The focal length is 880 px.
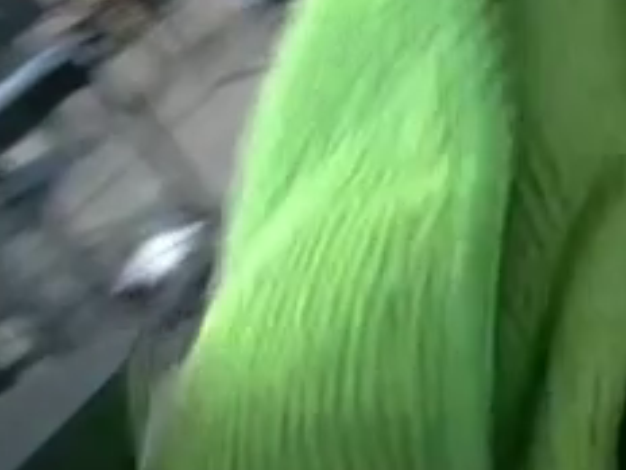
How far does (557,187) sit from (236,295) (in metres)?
0.037

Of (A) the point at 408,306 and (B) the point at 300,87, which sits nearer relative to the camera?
(A) the point at 408,306

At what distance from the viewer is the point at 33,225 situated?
305.8cm

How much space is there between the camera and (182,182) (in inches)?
135.82

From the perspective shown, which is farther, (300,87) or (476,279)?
(300,87)

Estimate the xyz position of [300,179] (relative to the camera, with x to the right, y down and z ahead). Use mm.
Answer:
(-1, -6, 101)

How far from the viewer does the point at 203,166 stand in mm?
3643

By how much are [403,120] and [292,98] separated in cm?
2.0

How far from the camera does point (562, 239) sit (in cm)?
8.9

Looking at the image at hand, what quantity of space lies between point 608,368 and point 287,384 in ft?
0.107

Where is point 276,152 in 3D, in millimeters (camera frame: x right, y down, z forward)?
(-5, -10, 106)

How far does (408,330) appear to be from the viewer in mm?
85

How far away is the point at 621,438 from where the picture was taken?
3.82 inches

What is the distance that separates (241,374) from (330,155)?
1.03 inches

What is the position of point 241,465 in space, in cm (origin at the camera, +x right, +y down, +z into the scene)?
(-0.7, 2.3, 8.8)

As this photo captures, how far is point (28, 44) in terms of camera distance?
115.31 inches

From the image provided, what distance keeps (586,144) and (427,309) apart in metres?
0.025

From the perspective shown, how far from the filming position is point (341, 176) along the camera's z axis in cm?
9.5

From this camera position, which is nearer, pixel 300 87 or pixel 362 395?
pixel 362 395

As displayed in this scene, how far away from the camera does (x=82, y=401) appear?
0.084m
